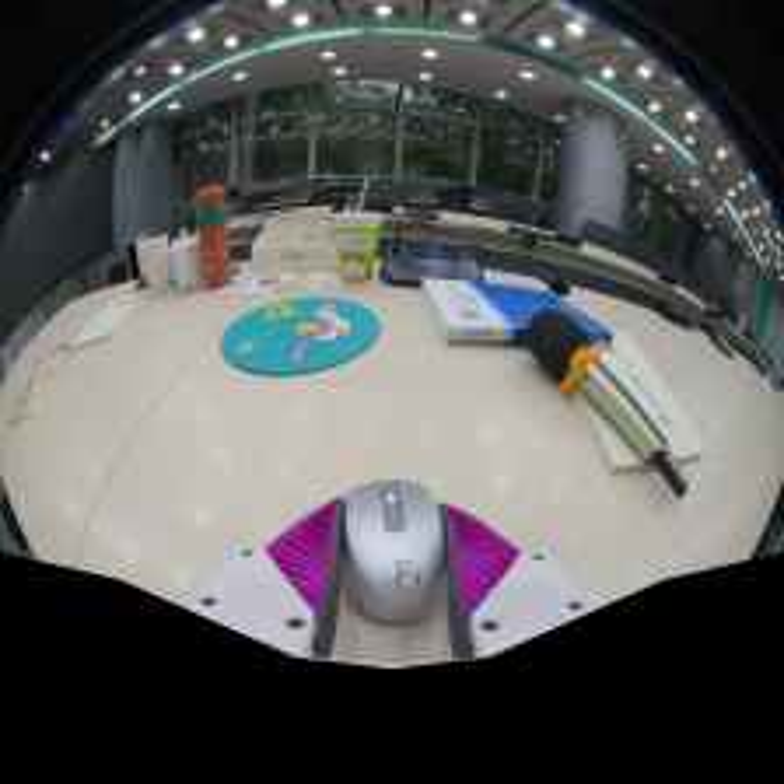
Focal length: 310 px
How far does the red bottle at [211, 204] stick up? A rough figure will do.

8 inches

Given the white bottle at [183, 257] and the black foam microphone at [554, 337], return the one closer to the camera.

the black foam microphone

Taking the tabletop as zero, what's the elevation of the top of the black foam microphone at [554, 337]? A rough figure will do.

3 inches

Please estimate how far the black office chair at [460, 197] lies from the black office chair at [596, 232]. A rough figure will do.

67 inches

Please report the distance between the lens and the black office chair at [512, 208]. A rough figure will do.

106 inches

